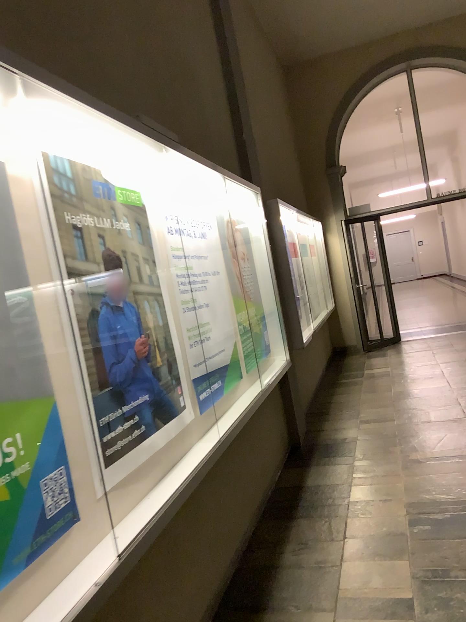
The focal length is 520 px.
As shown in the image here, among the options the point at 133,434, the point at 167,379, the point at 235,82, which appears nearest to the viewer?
the point at 133,434

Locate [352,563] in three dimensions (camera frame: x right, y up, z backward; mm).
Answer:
(597, -1288, -2561)

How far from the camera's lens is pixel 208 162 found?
3.17 metres

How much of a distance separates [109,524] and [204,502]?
3.02 ft

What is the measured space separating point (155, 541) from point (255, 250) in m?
2.47

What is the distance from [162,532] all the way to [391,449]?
2413mm

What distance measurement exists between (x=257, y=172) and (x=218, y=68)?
36.1 inches

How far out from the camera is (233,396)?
302 centimetres

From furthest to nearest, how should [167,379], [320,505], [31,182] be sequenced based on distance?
[320,505], [167,379], [31,182]

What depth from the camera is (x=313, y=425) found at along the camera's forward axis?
4.85 meters

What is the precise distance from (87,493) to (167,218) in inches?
55.4

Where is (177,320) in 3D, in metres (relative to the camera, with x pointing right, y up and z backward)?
(-0.26, -0.08, -2.45)

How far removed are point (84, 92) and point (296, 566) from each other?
244cm

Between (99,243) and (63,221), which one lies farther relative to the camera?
(99,243)

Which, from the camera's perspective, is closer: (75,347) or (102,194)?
(75,347)

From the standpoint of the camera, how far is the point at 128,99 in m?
2.45

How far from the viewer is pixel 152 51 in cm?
284

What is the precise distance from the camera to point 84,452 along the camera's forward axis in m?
1.59

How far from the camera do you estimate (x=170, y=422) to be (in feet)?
7.10

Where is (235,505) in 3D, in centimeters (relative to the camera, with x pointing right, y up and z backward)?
(2, -115, -294)

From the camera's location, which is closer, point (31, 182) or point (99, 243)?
point (31, 182)

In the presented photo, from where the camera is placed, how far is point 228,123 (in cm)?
422

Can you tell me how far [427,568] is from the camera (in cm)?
243
